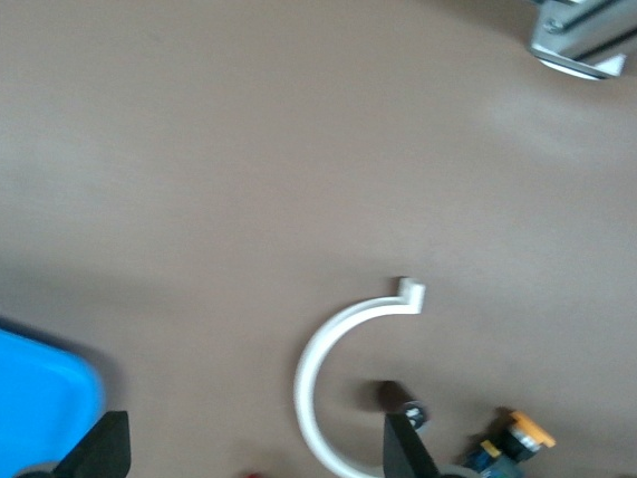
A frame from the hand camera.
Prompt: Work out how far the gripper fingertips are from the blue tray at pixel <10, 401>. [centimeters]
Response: 28.9 cm.

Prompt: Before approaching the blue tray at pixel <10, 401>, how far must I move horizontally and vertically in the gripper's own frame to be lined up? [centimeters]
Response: Left 21.5 cm and down 6.0 cm.

